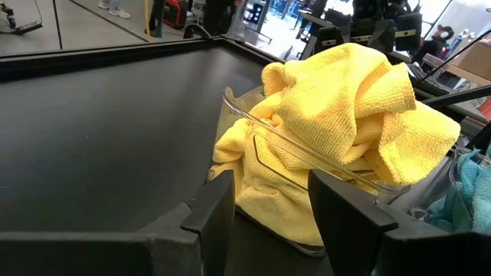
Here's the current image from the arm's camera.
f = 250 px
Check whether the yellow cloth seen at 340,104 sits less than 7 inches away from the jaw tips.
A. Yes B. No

A

